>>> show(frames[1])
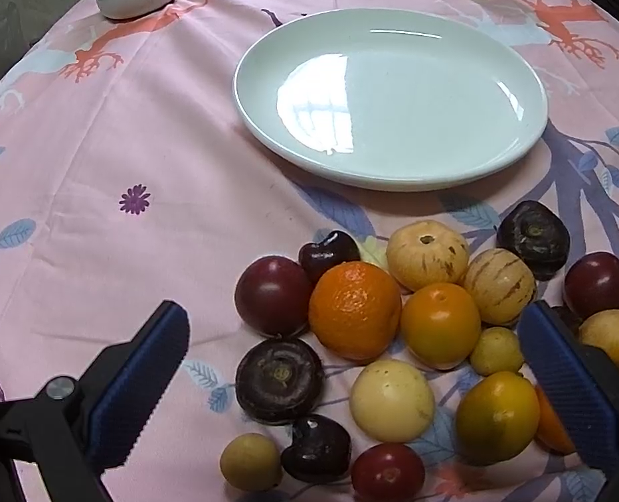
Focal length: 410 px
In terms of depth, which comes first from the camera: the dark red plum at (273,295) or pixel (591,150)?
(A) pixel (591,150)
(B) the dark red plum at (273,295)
B
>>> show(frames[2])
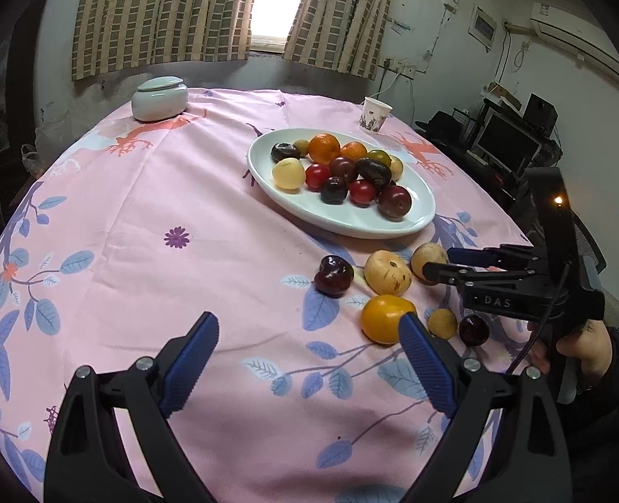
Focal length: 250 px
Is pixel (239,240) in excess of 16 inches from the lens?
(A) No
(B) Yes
A
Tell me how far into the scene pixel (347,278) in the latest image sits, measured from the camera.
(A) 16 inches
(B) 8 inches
B
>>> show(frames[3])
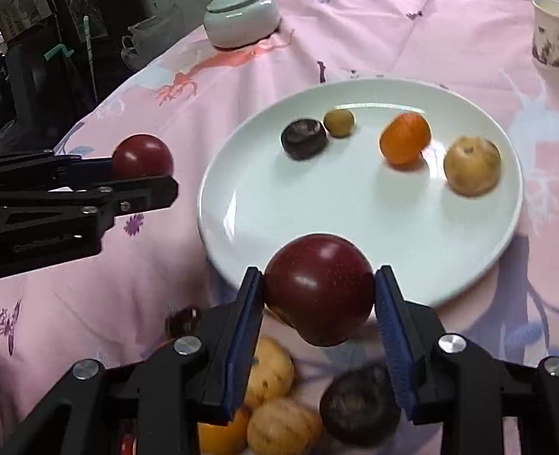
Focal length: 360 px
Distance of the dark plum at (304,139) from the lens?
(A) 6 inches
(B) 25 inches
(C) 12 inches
C
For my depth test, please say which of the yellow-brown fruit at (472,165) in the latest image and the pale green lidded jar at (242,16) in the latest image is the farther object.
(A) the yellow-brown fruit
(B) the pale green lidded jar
B
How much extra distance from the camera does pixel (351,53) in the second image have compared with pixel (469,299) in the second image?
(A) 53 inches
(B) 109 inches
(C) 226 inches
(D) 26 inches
D
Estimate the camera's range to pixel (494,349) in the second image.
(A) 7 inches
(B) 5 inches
A
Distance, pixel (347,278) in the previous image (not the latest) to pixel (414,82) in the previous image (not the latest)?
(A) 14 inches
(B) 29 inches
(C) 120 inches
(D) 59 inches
D
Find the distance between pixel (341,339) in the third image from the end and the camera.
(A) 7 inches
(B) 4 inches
A
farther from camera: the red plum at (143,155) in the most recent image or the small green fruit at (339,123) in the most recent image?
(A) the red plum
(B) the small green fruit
B
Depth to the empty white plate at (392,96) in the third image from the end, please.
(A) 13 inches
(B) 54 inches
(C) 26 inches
A
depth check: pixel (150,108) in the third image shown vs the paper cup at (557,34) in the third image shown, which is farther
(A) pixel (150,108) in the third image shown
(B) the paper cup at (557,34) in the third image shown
A
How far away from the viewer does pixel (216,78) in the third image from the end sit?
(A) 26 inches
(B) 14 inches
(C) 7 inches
B
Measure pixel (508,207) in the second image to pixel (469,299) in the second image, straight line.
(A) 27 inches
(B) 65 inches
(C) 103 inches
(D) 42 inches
D
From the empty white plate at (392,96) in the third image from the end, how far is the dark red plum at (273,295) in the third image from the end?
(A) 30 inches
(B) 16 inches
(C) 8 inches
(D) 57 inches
C
